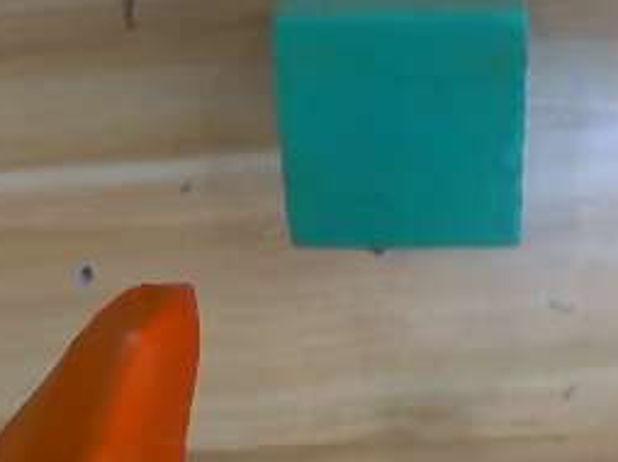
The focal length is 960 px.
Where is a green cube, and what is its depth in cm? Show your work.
Pixel: (397, 108)
Edges: (276, 108), (526, 108)
Apparent size = 526 - 276 = 250 px
Physical size ~ 4.0 cm
Depth = focal length * physical size / apparent size = 960 * 4.0 / 250 = 15.4 cm
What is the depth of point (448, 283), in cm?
21.6
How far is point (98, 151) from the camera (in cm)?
20.5
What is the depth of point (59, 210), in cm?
21.2
